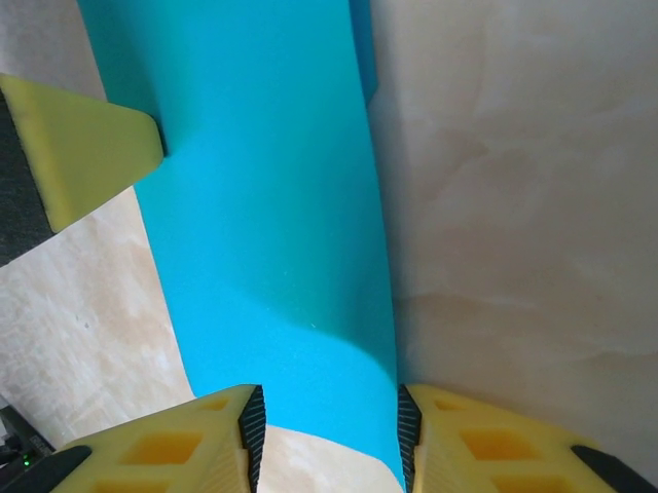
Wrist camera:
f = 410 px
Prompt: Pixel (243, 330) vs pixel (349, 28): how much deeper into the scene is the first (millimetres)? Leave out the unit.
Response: 52

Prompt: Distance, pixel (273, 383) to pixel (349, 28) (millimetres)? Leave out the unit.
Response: 101

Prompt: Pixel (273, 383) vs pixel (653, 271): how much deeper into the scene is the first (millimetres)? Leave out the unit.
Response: 66

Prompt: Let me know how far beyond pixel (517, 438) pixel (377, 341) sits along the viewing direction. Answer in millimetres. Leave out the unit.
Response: 29

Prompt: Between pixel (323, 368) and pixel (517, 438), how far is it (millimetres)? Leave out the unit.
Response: 55

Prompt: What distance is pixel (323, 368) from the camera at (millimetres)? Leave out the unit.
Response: 111

